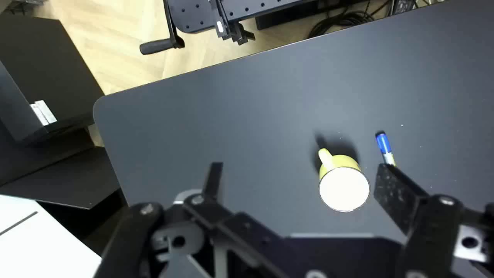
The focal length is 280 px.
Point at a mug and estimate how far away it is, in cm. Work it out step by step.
Location: (343, 183)
Endpoints: (343, 154), (344, 212)
Size in pixels = √((344 − 343)² + (212 − 154)²) = 58 px
Actual size ≈ 11.7 cm
Depth = focal length × actual size / size in pixels = 280 × 11.7 / 58 = 56.5 cm
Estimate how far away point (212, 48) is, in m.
1.375
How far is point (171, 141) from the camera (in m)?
0.690
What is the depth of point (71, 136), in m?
1.579
